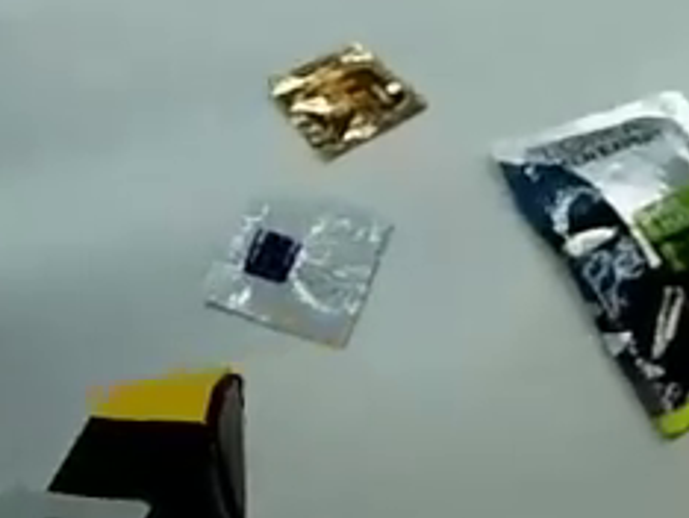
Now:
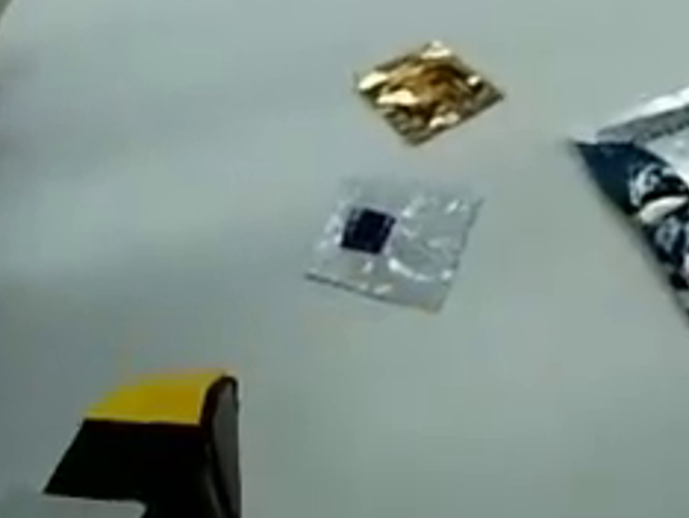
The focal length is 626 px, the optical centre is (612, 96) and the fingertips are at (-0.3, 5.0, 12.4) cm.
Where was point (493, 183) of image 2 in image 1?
[409, 206]
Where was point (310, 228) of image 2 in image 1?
[214, 249]
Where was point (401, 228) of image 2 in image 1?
[307, 254]
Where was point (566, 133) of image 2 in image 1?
[490, 152]
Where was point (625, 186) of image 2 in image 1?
[551, 214]
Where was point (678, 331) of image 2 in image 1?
[603, 377]
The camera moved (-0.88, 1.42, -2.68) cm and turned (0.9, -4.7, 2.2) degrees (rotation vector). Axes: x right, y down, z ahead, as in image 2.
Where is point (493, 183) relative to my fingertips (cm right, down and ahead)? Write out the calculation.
In image 1: (409, 206)
Lens distortion: too large to triangulate
Estimated depth: about 30.2 cm
Right of the camera: about -5.9 cm
Down from the camera: about 4.3 cm
Offset = (right, down, depth) - fingertips = (-5.9, 4.3, 30.2) - (-0.3, 5.0, 12.4) = (-5.6, -0.7, 17.8) cm
Between the fingers? no
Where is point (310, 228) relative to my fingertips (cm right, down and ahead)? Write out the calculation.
In image 1: (214, 249)
Lens distortion: too large to triangulate
Estimated depth: about 26.4 cm
Right of the camera: about -14.1 cm
Down from the camera: about 6.2 cm
Offset = (right, down, depth) - fingertips = (-14.1, 6.2, 26.4) - (-0.3, 5.0, 12.4) = (-13.8, 1.2, 14.0) cm
Between the fingers? no
